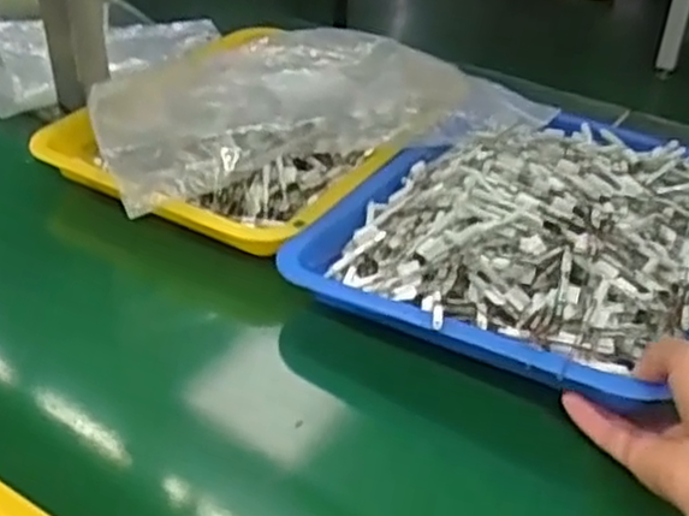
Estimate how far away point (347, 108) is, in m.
0.708
